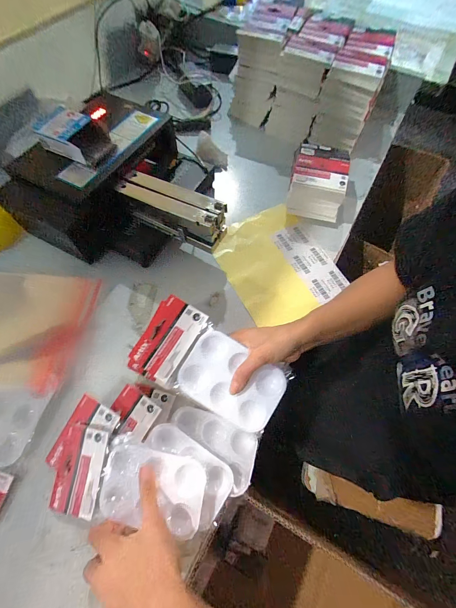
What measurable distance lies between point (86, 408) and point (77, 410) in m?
0.015

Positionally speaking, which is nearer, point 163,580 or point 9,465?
point 163,580

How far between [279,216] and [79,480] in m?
0.543

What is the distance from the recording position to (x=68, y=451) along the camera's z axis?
13.48 inches

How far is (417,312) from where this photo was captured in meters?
0.279

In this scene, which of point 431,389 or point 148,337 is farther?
point 148,337

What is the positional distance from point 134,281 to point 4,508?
13.68 inches

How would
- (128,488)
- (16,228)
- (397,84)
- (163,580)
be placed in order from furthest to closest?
(397,84) > (16,228) > (128,488) > (163,580)

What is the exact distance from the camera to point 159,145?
51.3 centimetres

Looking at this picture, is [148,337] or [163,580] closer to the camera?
[163,580]

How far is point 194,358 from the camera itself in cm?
32.5

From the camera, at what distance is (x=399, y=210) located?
2.562 feet

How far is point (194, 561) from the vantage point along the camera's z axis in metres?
0.314

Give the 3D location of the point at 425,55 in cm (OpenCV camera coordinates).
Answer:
(53.1, -66.6, 69.8)

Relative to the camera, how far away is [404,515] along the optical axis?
42.2cm

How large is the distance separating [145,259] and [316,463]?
495mm

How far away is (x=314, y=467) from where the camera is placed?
1.591 ft

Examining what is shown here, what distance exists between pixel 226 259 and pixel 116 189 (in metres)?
0.220

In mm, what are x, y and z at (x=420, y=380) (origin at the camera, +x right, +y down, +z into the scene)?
(197, 79, 267)

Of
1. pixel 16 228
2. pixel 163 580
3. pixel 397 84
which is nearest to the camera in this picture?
pixel 163 580

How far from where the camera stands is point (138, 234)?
1.548 feet

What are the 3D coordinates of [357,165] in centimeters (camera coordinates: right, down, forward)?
(30.1, -32.1, 60.5)

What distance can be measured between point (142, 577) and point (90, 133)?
1.920 feet
